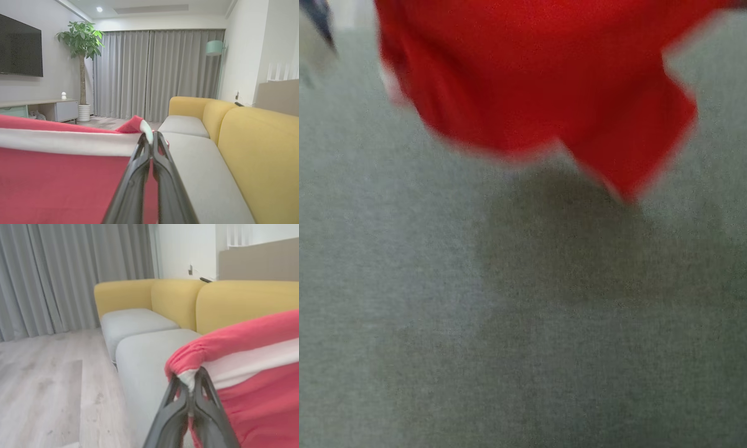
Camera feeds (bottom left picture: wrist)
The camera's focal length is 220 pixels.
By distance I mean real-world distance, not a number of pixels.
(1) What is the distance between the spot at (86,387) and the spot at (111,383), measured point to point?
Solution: The distance is about 0.17m.
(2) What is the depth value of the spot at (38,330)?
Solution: It's about 3.31m away.
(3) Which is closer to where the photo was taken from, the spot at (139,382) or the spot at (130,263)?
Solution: Going with the spot at (139,382).
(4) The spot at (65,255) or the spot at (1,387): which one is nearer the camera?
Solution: The spot at (1,387) is closest.
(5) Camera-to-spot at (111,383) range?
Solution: It's roughly 1.63m from the lens.
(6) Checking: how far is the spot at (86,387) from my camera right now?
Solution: It's roughly 1.63m from the lens.
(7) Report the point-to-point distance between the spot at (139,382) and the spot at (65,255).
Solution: I'd say 2.85m.
